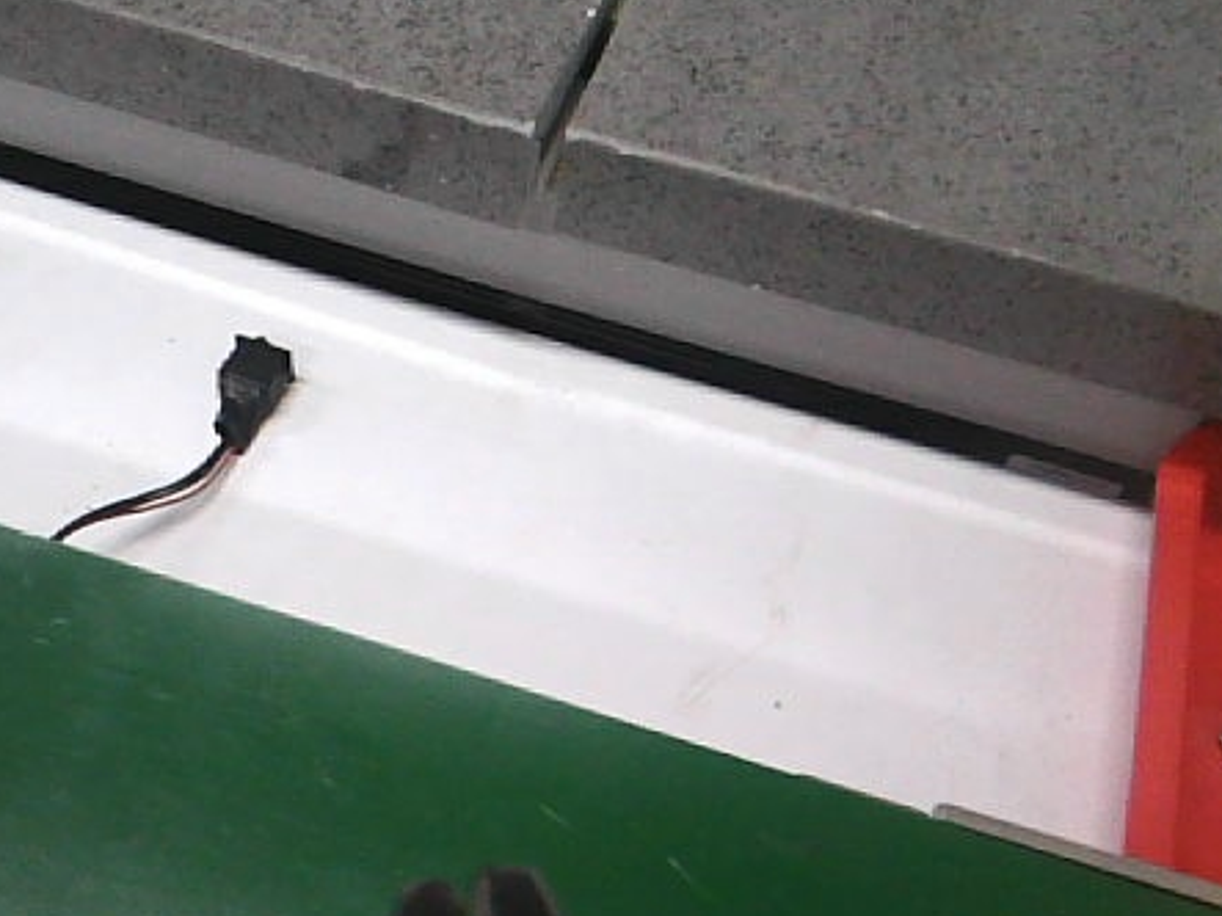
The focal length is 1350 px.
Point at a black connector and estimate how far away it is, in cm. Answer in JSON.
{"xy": [257, 376], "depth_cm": 45.3}
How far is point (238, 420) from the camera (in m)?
0.451
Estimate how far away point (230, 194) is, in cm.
48.8
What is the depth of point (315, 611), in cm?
41.9
